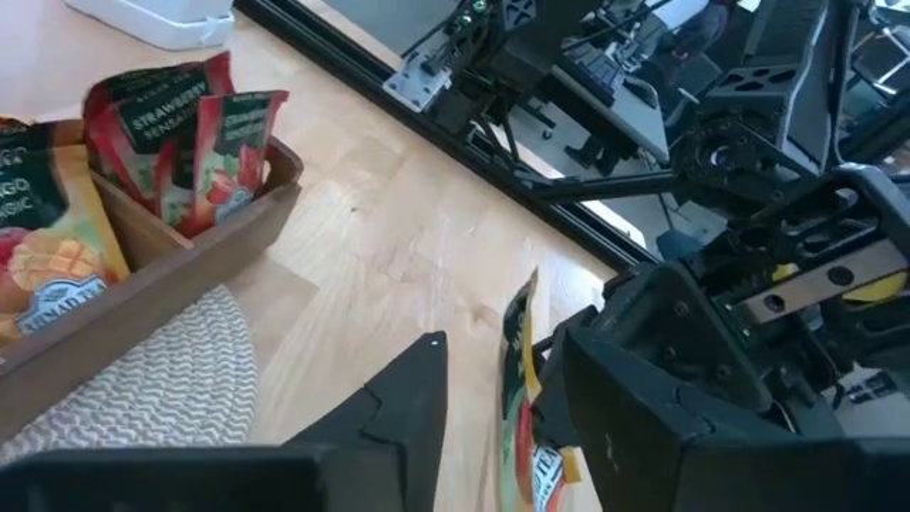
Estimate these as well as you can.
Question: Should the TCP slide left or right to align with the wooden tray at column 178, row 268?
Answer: Left.

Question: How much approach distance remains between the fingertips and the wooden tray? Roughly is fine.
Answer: 3 in.

